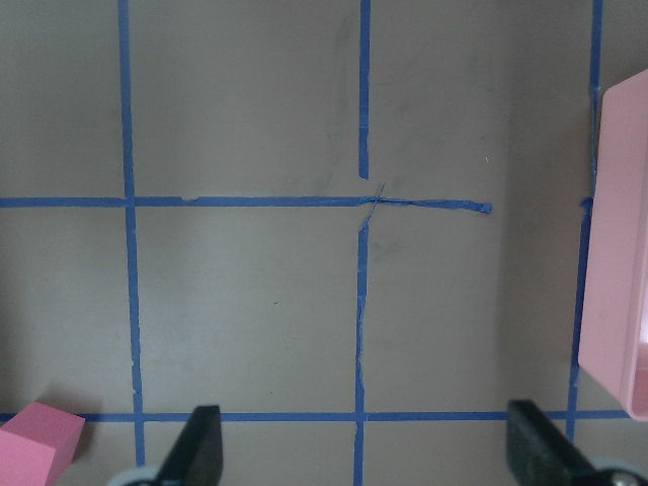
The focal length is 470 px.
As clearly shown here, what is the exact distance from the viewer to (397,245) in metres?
0.497

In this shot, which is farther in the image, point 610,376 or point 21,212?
point 21,212

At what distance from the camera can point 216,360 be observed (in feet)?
1.669

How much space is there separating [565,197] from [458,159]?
121mm

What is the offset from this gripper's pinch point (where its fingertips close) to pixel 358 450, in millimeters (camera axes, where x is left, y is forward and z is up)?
(-25, 362, -171)

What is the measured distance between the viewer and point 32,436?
0.458 metres

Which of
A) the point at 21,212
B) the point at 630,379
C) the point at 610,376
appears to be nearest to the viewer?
the point at 630,379

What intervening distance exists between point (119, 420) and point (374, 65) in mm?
467

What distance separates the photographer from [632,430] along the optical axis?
0.523 metres

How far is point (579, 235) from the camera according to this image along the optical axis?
49.7 centimetres

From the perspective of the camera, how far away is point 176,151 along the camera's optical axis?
0.483m

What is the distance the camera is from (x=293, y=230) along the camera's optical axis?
19.44 inches

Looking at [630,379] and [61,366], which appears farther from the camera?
[61,366]

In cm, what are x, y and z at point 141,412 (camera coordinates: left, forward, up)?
(20.2, 51.5, -18.4)

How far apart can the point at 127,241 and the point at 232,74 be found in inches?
8.05

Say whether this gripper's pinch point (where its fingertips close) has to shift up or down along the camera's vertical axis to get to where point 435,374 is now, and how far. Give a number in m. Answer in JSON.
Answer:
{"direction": "down", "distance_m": 0.084}

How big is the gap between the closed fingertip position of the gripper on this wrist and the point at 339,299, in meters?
0.342

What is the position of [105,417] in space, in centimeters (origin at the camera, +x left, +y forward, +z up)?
(24.1, 51.5, -19.0)

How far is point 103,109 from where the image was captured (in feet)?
1.566

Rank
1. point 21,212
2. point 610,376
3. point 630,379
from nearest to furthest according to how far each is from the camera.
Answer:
point 630,379
point 610,376
point 21,212

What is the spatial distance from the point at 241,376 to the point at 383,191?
0.250 meters

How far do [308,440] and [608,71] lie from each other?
502mm

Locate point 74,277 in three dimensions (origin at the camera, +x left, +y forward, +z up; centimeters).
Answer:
(26.5, 49.7, -3.5)

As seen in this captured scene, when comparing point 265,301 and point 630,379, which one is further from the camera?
point 265,301

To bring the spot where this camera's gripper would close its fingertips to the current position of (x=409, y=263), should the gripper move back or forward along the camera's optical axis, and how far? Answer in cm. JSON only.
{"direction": "forward", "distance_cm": 33.9}

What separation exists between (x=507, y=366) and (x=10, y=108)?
1.927 feet

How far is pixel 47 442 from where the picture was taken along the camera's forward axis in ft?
1.502
